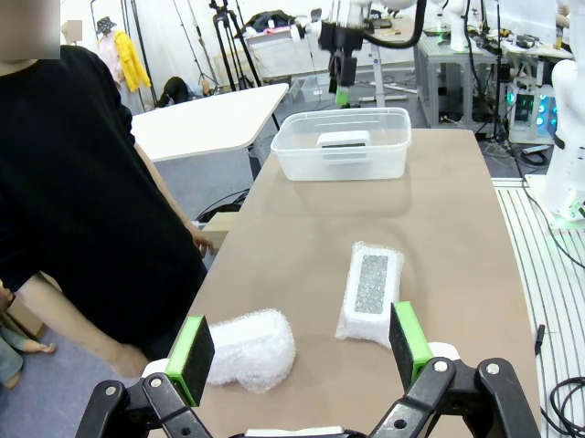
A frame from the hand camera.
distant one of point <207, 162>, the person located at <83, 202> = Point <207, 162>.
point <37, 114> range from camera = 401 mm.
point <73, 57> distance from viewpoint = 463 mm.
